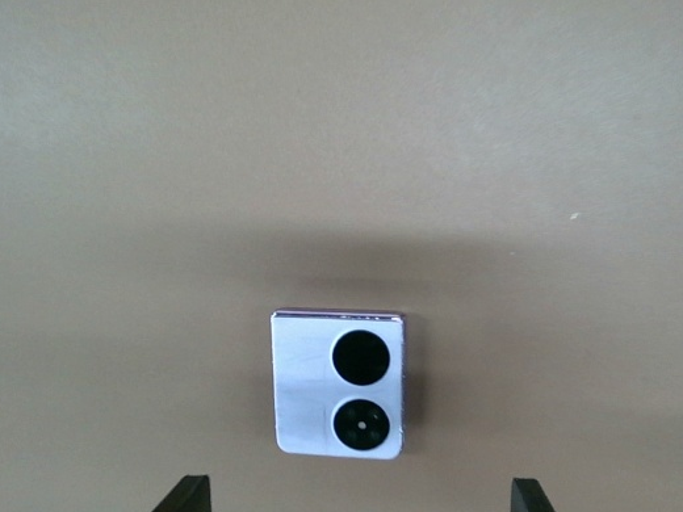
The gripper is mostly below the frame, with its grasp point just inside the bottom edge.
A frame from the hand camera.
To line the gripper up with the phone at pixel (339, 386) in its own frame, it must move 0.2 cm up.
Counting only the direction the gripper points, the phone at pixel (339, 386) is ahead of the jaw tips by 11.9 cm.
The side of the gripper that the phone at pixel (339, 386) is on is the left.
